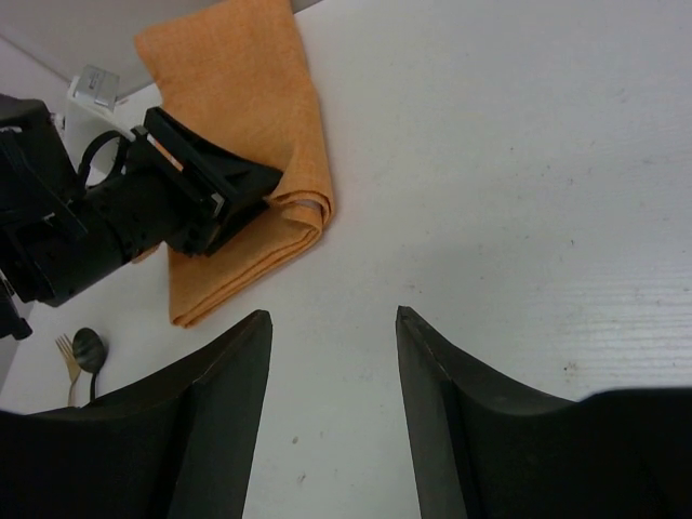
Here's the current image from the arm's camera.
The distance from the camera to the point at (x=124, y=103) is 72.4 cm.
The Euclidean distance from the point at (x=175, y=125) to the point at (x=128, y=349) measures 27.6 cm.
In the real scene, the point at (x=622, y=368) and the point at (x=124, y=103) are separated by 79.6 cm, point to point.
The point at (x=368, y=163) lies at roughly 38.0 cm from the camera.
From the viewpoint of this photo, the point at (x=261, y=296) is 39.4 cm away.
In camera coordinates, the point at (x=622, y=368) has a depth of 23.3 cm.
